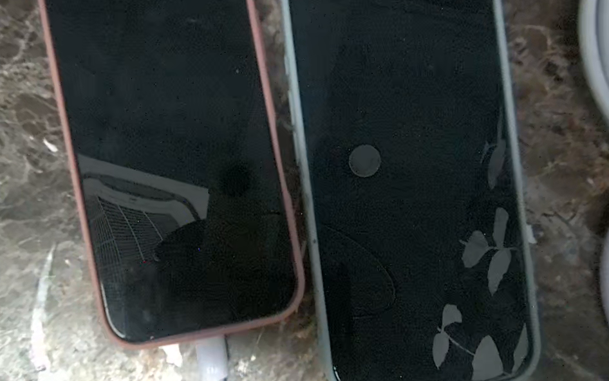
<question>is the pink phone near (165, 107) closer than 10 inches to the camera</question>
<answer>yes</answer>
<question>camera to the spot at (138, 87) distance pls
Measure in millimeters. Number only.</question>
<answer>143</answer>
